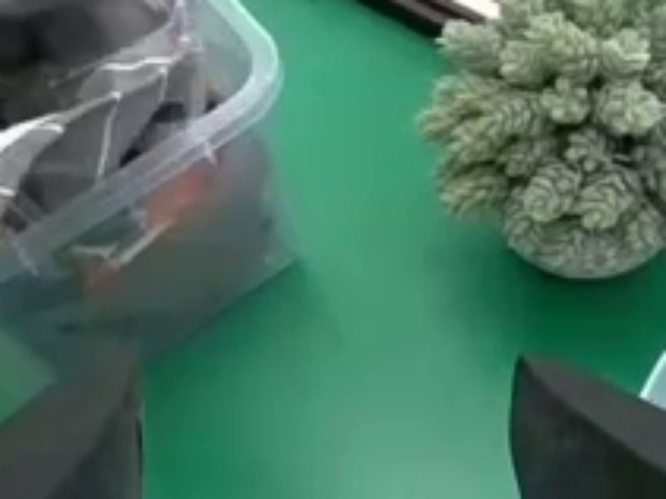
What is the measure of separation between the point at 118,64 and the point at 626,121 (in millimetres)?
204

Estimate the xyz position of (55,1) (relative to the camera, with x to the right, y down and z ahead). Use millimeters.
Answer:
(-99, -88, 353)

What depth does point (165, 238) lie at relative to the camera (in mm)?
467

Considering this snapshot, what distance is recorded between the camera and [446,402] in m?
0.496

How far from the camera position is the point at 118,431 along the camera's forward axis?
86mm

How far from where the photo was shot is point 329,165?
23.10 inches

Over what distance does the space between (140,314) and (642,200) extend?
239 mm

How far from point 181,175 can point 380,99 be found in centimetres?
20.2

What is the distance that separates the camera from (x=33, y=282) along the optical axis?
429 mm

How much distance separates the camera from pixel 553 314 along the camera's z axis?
0.511 metres

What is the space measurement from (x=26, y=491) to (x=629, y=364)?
450 millimetres

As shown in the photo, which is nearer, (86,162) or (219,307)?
(86,162)

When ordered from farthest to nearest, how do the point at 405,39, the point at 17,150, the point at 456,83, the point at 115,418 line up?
1. the point at 405,39
2. the point at 456,83
3. the point at 17,150
4. the point at 115,418

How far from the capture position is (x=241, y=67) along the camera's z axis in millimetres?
446

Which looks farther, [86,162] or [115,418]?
[86,162]

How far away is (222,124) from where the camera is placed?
427mm

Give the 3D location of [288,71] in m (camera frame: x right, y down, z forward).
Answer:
(-0.029, -0.111, 0.633)

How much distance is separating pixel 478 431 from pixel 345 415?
0.207 ft

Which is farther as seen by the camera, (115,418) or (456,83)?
(456,83)

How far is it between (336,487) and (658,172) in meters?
0.201

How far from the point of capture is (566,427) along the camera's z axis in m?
0.092

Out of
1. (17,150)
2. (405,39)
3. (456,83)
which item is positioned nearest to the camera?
(17,150)

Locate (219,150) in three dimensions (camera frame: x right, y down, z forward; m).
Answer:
(-0.050, -0.043, 0.440)
